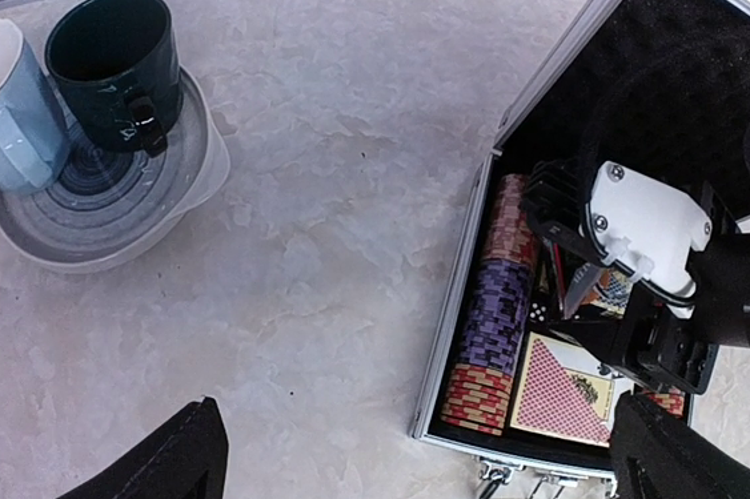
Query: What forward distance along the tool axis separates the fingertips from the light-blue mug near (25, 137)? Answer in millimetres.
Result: About 123 mm
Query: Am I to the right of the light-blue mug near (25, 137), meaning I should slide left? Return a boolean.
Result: True
